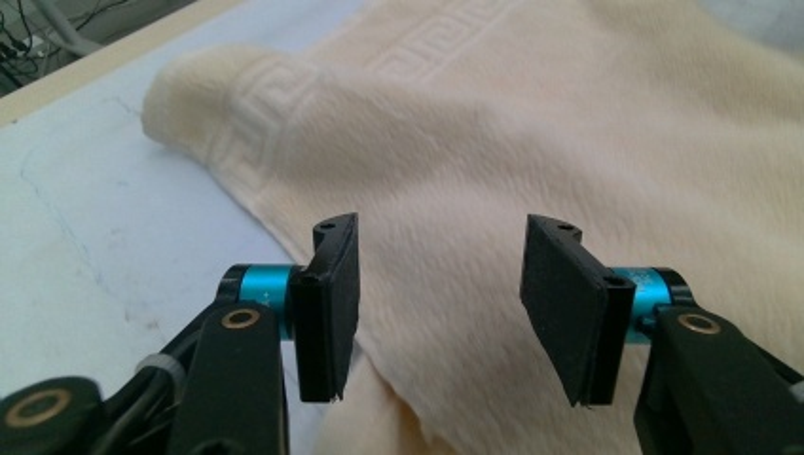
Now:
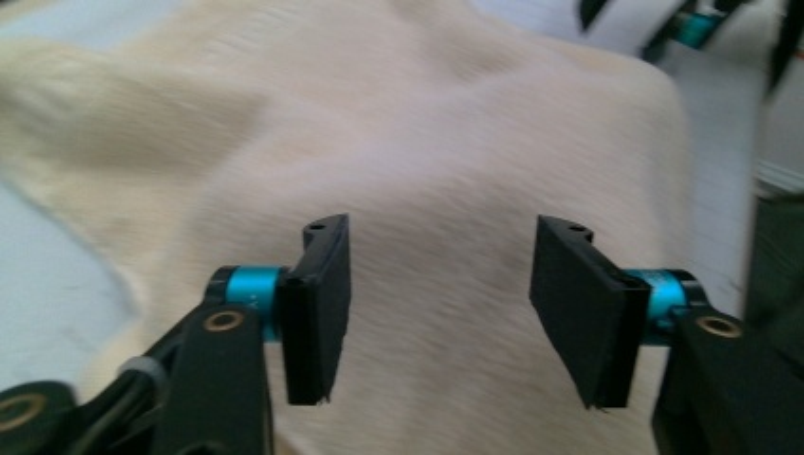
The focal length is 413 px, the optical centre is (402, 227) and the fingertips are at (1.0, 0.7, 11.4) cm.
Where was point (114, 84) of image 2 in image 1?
[327, 93]
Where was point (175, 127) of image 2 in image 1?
[384, 139]
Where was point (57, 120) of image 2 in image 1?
[271, 128]
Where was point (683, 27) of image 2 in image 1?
out of view
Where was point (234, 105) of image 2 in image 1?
[447, 116]
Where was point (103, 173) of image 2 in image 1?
[308, 186]
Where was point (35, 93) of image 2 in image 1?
[252, 101]
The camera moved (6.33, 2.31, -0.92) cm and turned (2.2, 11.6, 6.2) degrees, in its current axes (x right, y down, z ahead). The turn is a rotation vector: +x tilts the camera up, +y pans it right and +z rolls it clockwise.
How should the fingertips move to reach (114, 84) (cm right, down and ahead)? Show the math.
Match in image 1: (327, 93)
Lens distortion: small
Corrected for the turn = (327, 93) rotated by (-2.2, -11.6, -6.2) degrees = (223, 116)
Disparity in x = 223 - 114 = 109 px
Pixels from centre = 223 - 402 = -179 px
Depth = (focal length * move right - pixels from centre * move ahead) / disparity = (413 * 6.33 - (-179) * (-0.92)) / 109 = (2614.29 - 164.68) / 109 = 2449.61 / 109 = 22.5 cm
Right of the camera: about -15.9 cm
Down from the camera: about -7.9 cm
Offset = (right, down, depth) - fingertips = (-15.9, -7.9, 22.5) - (1.0, 0.7, 11.4) = (-16.9, -8.6, 11.1) cm
If I closed now, would that point be between the fingertips? no
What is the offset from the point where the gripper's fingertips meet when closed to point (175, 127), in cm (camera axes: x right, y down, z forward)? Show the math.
Match in image 1: (384, 139)
Lens distortion: small
Corrected for the turn = (384, 139) rotated by (-2.2, -11.6, -6.2) degrees = (290, 160)
Disparity in x = 290 - 175 = 115 px
Pixels from centre = 290 - 402 = -112 px
Depth = (focal length * move right - pixels from centre * move ahead) / disparity = (413 * 6.33 - (-112) * (-0.92)) / 115 = (2614.29 - 103.04) / 115 = 2511.25 / 115 = 21.8 cm
Right of the camera = (x - centre x) * depth / focal length = (175 - 402) * 21.8 / 413 = -12.0 cm
Down from the camera = (y - centre y) * depth / focal length = (127 - 227) * 21.8 / 413 = -5.3 cm
Offset = (right, down, depth) - fingertips = (-12.0, -5.3, 21.8) - (1.0, 0.7, 11.4) = (-13.0, -6.0, 10.4) cm
If I closed now, would that point be between the fingertips? no
